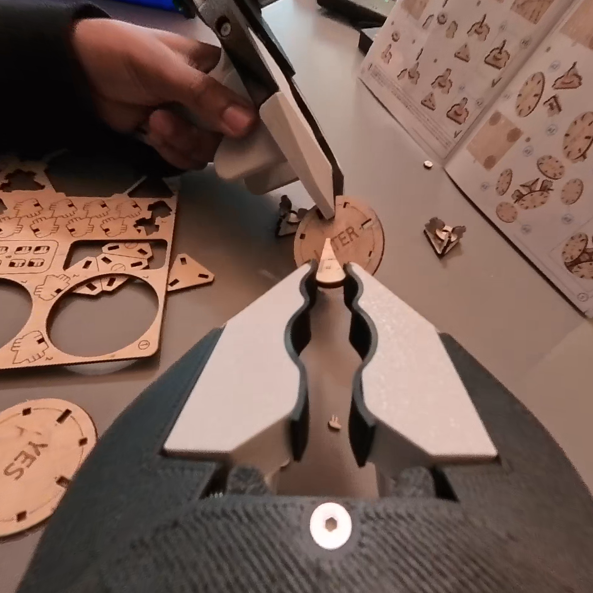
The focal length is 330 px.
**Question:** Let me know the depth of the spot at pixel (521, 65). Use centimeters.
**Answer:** Its depth is about 25.0 centimeters.

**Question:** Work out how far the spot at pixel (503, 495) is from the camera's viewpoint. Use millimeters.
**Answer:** Looks like 54 millimeters.

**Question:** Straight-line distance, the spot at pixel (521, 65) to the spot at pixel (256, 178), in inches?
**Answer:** Roughly 9.3 inches.

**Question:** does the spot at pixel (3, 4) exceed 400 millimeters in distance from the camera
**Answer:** no

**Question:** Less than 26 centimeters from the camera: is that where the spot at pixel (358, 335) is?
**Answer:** yes

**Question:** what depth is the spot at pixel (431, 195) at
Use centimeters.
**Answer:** The spot at pixel (431, 195) sits about 29.2 centimeters away.

